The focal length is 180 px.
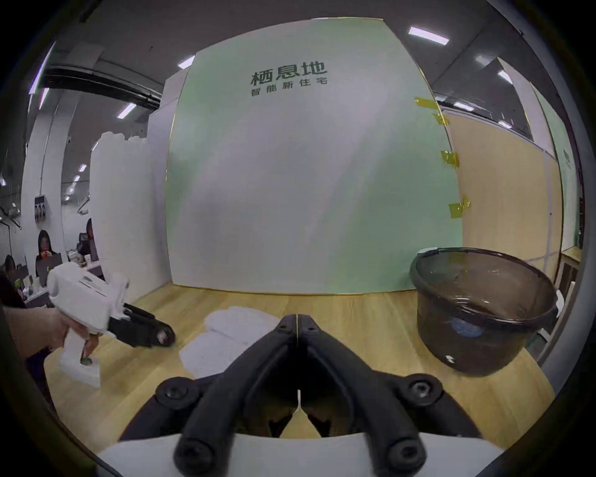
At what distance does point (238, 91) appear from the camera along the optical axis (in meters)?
0.533

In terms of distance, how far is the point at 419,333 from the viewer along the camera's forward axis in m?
0.294

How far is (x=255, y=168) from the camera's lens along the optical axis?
0.543 meters

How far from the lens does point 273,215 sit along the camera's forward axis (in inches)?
21.46

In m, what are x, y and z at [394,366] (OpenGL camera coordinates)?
(0.176, -0.234, -0.237)

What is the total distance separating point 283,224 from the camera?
54.2 centimetres

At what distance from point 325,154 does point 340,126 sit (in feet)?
0.381

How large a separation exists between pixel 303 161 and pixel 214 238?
0.405 metres

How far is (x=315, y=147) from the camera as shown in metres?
0.507

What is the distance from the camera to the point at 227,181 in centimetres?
56.3

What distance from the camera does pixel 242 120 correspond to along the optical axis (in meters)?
0.538

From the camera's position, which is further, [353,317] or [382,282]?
[382,282]

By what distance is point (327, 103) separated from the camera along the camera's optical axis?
48.7 cm

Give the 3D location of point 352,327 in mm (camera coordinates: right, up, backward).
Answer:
(128, -209, -374)

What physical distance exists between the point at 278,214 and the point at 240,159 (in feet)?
0.791

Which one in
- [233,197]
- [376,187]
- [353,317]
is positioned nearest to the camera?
[353,317]

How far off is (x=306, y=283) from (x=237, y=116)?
0.654 metres

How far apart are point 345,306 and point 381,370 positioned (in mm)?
234

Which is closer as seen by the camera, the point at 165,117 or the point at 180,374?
the point at 180,374

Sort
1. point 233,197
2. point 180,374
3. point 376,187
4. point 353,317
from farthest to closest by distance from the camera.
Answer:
point 233,197
point 376,187
point 353,317
point 180,374

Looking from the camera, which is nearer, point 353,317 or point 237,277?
point 353,317

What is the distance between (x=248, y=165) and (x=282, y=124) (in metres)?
0.180

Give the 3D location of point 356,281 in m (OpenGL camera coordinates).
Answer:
(0.180, -0.132, -0.517)
